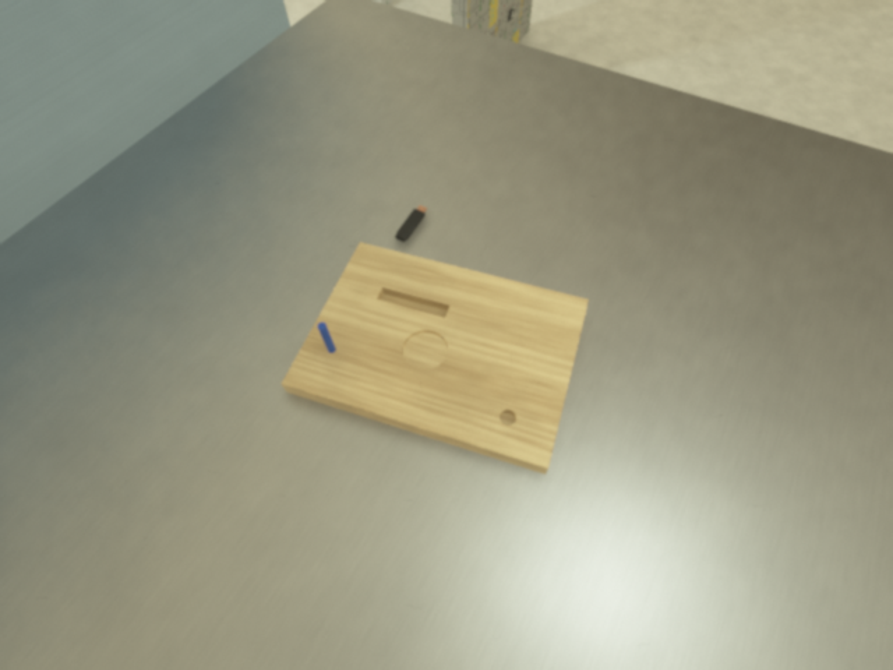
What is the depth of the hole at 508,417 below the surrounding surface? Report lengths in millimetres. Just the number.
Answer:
6
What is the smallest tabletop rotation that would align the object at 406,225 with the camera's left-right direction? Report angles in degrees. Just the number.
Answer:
63
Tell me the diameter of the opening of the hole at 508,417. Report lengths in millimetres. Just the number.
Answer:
11
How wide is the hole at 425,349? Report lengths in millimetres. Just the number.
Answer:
33
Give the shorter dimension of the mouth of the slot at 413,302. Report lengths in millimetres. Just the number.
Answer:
12
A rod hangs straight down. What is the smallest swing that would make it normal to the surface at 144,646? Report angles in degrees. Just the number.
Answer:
0
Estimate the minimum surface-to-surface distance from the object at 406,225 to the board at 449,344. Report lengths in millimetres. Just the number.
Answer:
21
